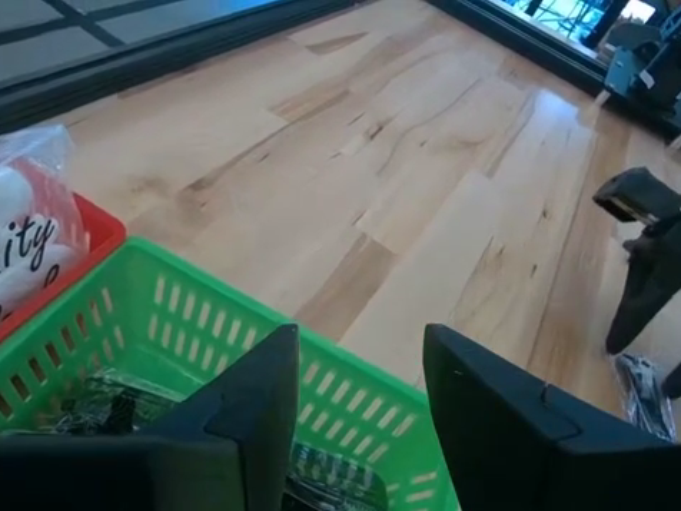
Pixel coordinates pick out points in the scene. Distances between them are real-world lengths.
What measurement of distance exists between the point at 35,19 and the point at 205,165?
2025 millimetres

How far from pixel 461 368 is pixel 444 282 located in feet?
0.736

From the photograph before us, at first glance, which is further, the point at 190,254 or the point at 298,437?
the point at 190,254

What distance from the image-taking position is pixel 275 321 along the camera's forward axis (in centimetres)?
17.6

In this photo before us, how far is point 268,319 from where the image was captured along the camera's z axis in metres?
0.177

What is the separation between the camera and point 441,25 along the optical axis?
609 millimetres

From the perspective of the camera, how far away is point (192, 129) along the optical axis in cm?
32.1

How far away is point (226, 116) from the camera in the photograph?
0.343 meters

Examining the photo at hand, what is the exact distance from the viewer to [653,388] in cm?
29.9

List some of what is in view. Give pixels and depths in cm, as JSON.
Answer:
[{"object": "green basket", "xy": [152, 342], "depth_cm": 20.5}]

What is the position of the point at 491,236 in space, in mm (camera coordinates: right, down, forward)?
(113, -14, 352)

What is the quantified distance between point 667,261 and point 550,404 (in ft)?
0.881

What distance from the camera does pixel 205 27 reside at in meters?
0.389

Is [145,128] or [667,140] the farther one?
[667,140]

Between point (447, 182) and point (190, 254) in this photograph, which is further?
point (447, 182)

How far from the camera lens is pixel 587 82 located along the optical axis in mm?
615

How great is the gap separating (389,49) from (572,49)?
0.320 meters

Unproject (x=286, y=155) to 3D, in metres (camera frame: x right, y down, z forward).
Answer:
(-0.039, -0.073, 0.337)
